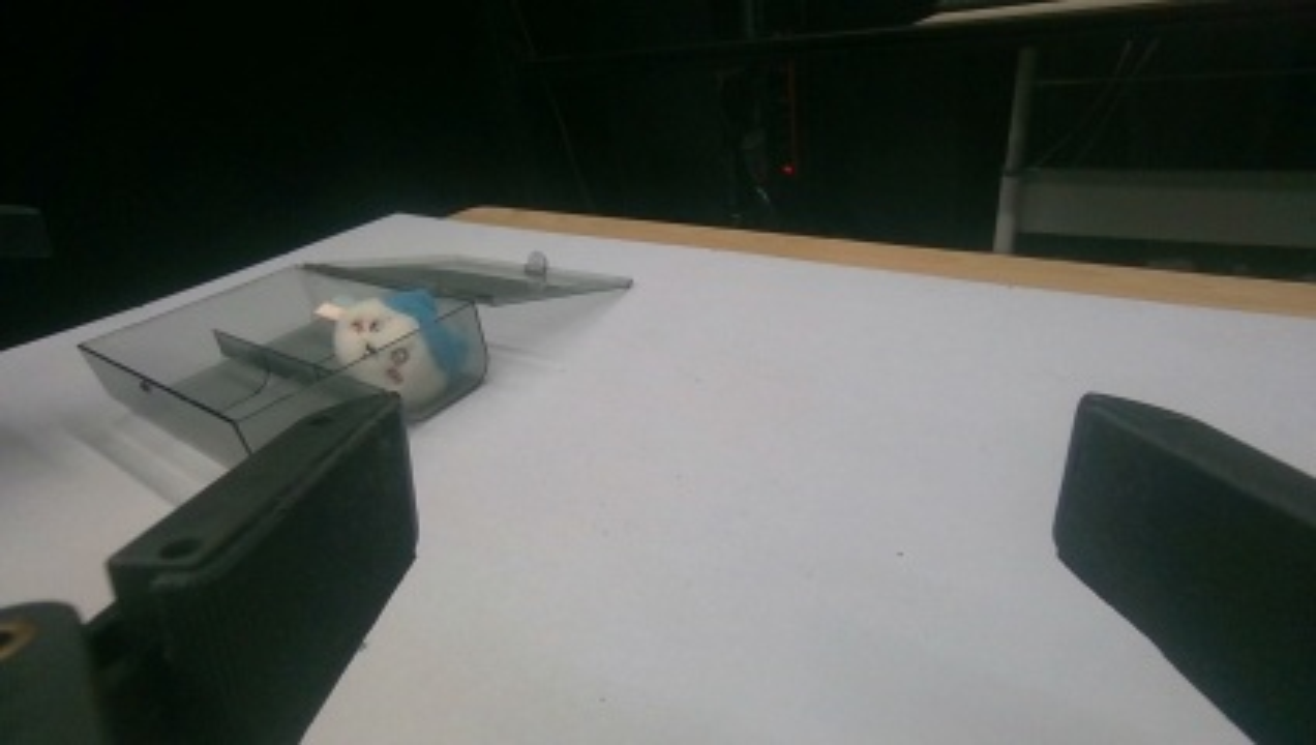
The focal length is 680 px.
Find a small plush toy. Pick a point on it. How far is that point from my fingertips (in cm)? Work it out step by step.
Where the fingertips would meet: at (710, 424), depth ≈ 11.2 cm
Small plush toy: at (398, 352), depth ≈ 30.9 cm
Ahead = object depth - fingertip depth = 30.9 - 11.2 = 19.7 cm
Right of the fingertips ≈ -12.7 cm
Down from the fingertips ≈ -1.8 cm
Straight-line distance = sqrt(ahead^2 + right^2 + down^2) = sqrt(19.7^2 + (-12.7)^2 + (-1.8)^2) = 23.5 cm
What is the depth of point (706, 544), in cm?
23.3
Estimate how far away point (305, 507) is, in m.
0.065
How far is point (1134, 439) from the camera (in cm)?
7.8
